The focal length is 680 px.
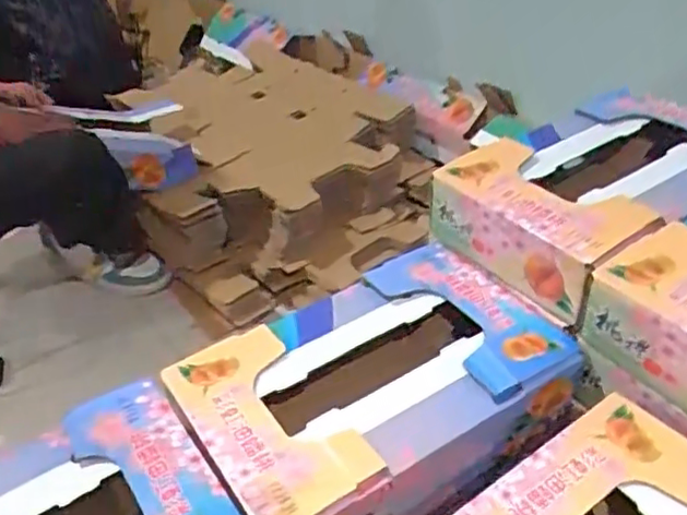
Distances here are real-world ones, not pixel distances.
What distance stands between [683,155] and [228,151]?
0.93 meters

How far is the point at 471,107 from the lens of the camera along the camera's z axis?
59.92 inches

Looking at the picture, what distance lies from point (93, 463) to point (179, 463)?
0.08 meters

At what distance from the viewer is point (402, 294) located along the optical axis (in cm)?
81.7

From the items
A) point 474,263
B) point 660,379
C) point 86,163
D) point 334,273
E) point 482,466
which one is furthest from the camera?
point 334,273

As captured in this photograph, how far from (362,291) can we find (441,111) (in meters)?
0.83

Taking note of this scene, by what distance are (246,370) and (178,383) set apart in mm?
72

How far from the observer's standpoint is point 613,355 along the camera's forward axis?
2.341ft

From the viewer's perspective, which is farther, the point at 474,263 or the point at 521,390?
the point at 474,263

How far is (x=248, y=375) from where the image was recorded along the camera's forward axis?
0.73m

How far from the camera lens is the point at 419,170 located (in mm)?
1438

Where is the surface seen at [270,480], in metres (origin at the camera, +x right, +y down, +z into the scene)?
(-0.067, 0.205, 0.624)

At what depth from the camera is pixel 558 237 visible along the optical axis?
0.73m

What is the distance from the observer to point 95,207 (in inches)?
49.42

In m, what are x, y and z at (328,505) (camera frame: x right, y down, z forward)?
(-0.014, 0.221, 0.604)

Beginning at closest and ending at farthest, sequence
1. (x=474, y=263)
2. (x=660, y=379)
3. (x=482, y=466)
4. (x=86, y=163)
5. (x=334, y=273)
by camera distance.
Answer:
(x=660, y=379)
(x=482, y=466)
(x=474, y=263)
(x=86, y=163)
(x=334, y=273)

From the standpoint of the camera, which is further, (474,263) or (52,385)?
(52,385)

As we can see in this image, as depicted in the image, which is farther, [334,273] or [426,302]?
[334,273]

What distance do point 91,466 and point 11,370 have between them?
2.327ft

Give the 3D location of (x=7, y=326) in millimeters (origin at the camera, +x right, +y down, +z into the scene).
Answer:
(-631, 130, 1278)

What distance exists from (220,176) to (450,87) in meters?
0.55

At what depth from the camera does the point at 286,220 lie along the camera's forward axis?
1.29 metres

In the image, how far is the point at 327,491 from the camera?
0.61 meters
